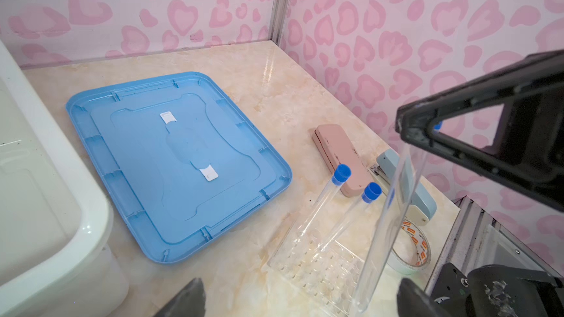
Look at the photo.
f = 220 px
In the camera's view, would moving the gripper a little to the left bring it sideways nearer to the tape roll?
No
If your eyes travel up the frame, which of the tape roll or the grey stapler is the final one they meet?
The grey stapler
If the photo is rotated 90 degrees clockwise, which ends up farther left: the grey stapler or the tape roll?
The tape roll
Could the gripper sweep through the whole right half of the photo and hit the grey stapler?
Yes
